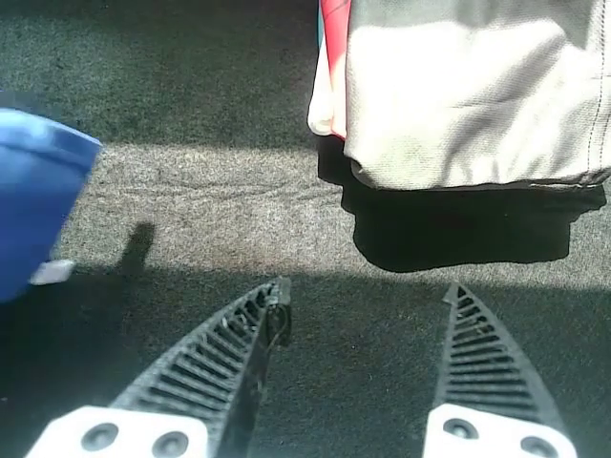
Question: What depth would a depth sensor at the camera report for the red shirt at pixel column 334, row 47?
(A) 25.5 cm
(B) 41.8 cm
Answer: (A) 25.5 cm

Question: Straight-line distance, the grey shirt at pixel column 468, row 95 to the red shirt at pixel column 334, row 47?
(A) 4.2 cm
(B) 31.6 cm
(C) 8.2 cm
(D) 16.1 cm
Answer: (C) 8.2 cm

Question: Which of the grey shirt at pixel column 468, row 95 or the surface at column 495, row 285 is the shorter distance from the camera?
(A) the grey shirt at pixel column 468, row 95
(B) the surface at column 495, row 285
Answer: (A) the grey shirt at pixel column 468, row 95

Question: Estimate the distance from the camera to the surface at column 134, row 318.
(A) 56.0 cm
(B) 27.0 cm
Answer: (B) 27.0 cm

